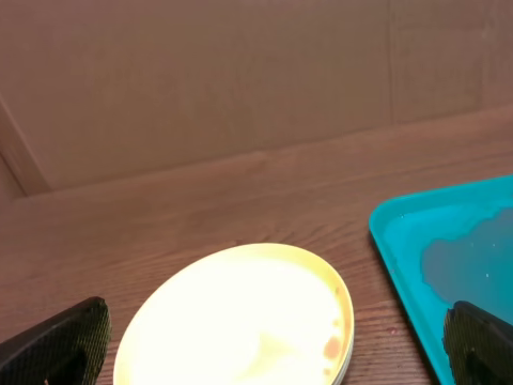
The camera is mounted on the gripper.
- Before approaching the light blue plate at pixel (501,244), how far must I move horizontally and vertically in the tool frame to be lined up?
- Move the gripper 20.4 centimeters to the right and 10.7 centimeters down.
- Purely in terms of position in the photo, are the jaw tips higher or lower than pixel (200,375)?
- The jaw tips are higher in the photo.
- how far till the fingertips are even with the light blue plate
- Roughly 19.2 centimeters ahead of the tips.
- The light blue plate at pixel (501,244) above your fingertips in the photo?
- Yes.
